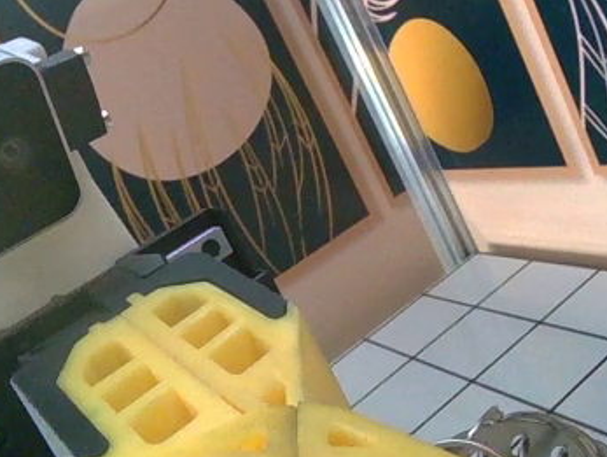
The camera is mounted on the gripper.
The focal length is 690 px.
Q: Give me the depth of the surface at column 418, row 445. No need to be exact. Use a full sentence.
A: The estimated depth of the surface at column 418, row 445 from the camera is 8 centimeters.
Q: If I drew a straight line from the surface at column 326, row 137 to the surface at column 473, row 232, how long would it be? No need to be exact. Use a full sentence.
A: The surface at column 326, row 137 and the surface at column 473, row 232 sit about 24 centimeters from each other.
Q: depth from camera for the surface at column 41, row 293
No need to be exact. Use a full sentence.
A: From the viewpoint of this photo, the surface at column 41, row 293 is 17 centimeters away.
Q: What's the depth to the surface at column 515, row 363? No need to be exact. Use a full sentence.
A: The depth at the surface at column 515, row 363 is 68 centimeters.
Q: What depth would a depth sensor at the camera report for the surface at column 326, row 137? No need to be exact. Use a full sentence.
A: The estimated depth of the surface at column 326, row 137 from the camera is 90 centimeters.
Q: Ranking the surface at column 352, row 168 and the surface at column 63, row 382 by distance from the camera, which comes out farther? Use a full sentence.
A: From the camera's viewpoint, the farther of the surface at column 352, row 168 and the surface at column 63, row 382 is the surface at column 352, row 168.
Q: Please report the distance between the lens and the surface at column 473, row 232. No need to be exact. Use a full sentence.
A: From the look of it, the surface at column 473, row 232 is 96 centimeters from the camera.
